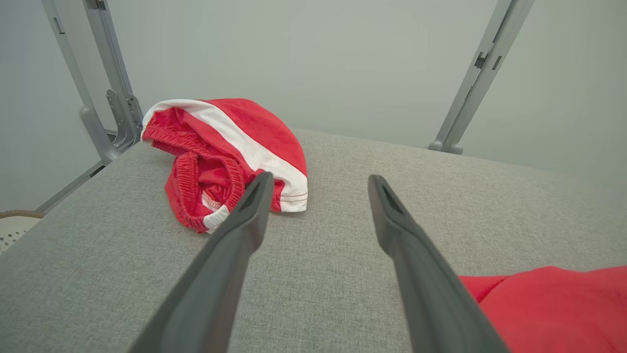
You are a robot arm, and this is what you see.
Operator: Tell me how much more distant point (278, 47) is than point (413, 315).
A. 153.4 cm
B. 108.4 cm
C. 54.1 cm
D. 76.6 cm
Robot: C
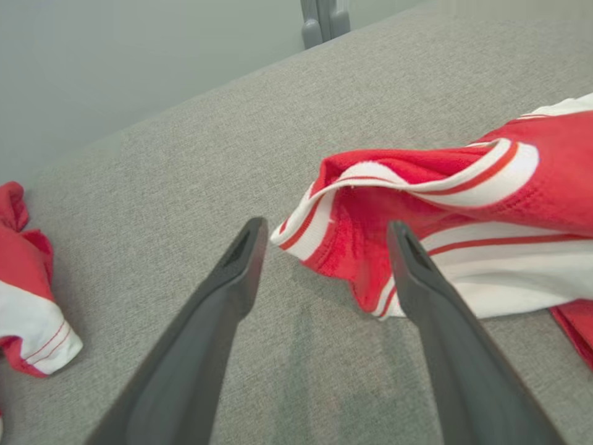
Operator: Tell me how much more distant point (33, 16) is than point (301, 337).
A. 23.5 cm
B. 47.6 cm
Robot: A
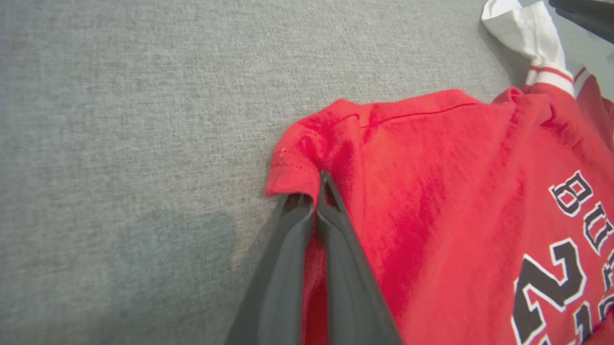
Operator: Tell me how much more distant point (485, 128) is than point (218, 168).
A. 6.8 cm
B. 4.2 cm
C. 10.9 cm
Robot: B
